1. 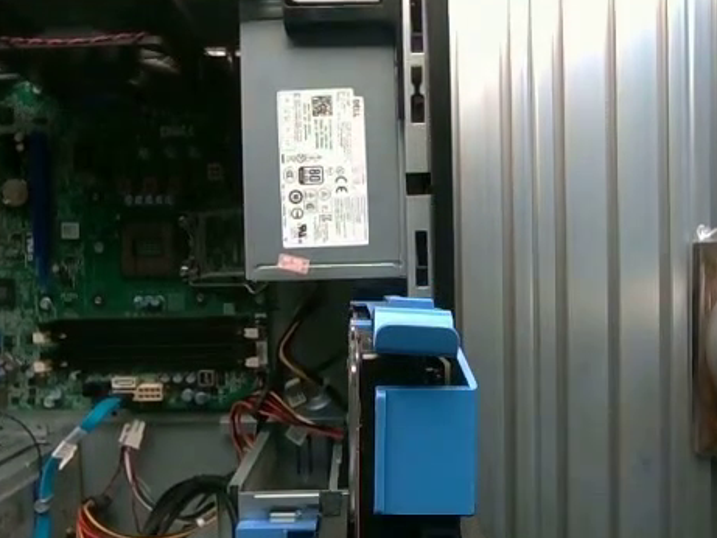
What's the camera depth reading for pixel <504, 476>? About 18.2 inches from the camera.
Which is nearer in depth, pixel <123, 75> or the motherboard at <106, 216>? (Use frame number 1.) Pixel <123, 75> is closer.
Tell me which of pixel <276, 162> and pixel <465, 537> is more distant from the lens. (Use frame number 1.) pixel <276, 162>
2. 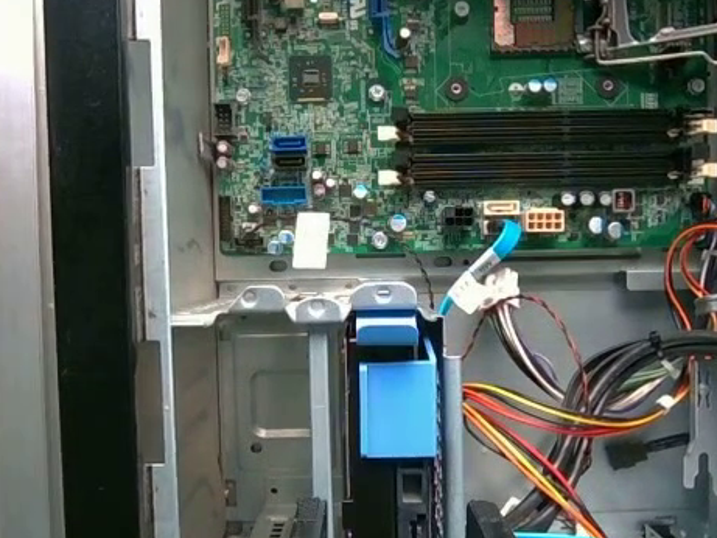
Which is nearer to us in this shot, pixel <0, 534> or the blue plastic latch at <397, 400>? That's the blue plastic latch at <397, 400>.
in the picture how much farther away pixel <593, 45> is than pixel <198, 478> It's 1.6 inches deeper.
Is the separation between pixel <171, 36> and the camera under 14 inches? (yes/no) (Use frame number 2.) yes
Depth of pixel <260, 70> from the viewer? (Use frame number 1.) Depth: 12.0 inches.
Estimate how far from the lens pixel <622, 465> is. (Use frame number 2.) The camera is 12.5 inches from pixel <622, 465>.
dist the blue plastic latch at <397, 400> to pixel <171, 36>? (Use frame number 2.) Just about 6.9 inches.
